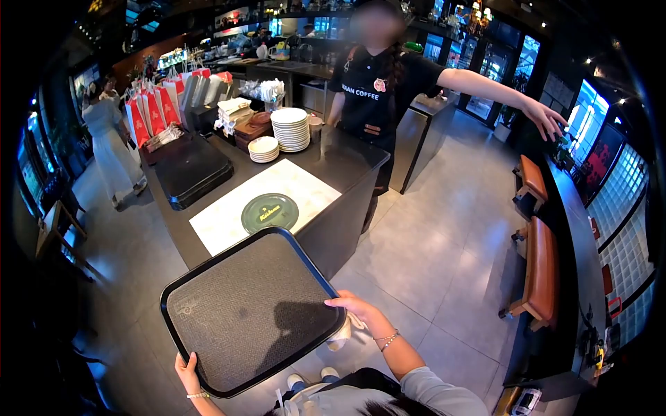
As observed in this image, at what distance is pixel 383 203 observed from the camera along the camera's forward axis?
2.09 metres

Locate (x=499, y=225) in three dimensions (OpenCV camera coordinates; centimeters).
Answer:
(197.5, 14.6, 205.8)

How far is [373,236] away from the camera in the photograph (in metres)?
1.80

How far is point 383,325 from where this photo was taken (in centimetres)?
41.2

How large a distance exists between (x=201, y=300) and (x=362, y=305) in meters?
0.37

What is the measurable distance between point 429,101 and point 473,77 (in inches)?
75.65

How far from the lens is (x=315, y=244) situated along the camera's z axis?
796 mm

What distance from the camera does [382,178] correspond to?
113.0 cm

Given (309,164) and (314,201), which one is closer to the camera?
(314,201)

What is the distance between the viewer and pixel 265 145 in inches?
30.94

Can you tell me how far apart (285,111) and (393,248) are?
1.33 m

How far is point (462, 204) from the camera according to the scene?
222.2cm

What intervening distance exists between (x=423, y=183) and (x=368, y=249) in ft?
3.91

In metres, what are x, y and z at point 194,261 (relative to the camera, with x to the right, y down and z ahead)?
(-0.417, 0.139, 0.506)

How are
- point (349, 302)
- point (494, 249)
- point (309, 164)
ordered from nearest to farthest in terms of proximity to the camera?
point (349, 302) → point (309, 164) → point (494, 249)

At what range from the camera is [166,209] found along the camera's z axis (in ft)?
1.95

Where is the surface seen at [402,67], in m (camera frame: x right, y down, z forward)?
(0.244, -0.552, 0.638)

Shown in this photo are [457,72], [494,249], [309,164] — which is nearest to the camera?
[457,72]

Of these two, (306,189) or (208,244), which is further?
(306,189)

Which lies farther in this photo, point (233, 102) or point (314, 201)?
point (233, 102)

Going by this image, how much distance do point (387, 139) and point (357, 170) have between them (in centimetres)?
24.1

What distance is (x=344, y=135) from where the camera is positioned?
41.04 inches

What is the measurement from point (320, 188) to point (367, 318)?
0.46 metres
